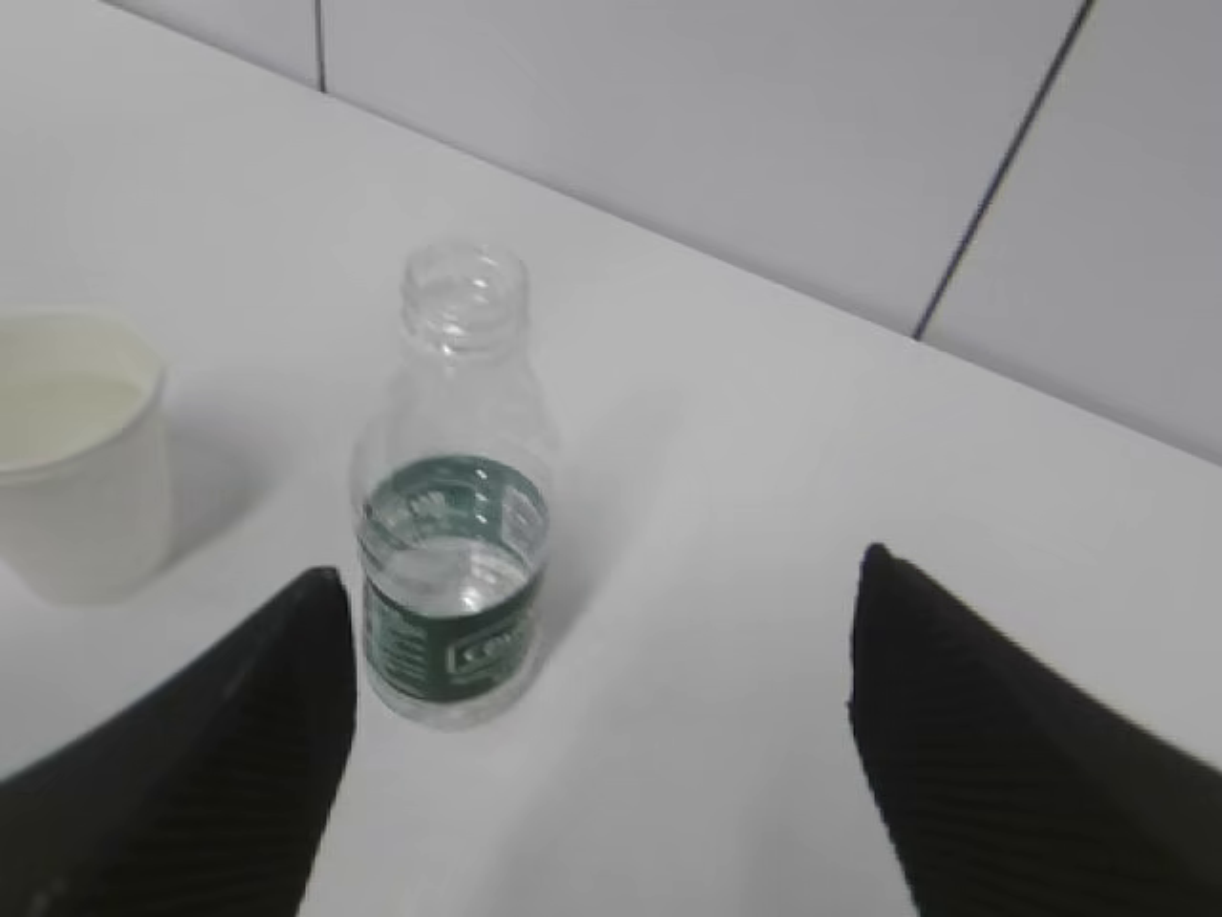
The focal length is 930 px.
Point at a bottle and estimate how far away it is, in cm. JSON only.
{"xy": [455, 522], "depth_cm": 25.7}
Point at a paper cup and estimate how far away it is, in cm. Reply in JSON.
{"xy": [75, 457], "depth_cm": 28.2}
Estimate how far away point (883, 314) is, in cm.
51.8
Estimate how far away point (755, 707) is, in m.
0.344
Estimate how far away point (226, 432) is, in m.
0.405
